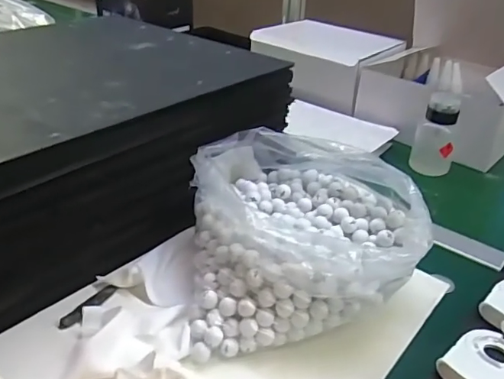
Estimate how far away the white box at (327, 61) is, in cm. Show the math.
Edge pixels: (250, 35), (405, 46)
Physical size ~ 32.0 cm
Size in pixels = sqrt((405 - 250)**2 + (46 - 35)**2) = 155 px
Focal length ~ 500 px
Distance = focal length * physical size / size in pixels = 500 * 32.0 / 155 = 103.2 cm
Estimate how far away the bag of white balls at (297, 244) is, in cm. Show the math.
Edge pixels: (195, 238), (433, 238)
Physical size ~ 24.5 cm
Size in pixels = 433 - 195 = 238 px
Distance = focal length * physical size / size in pixels = 500 * 24.5 / 238 = 51.5 cm
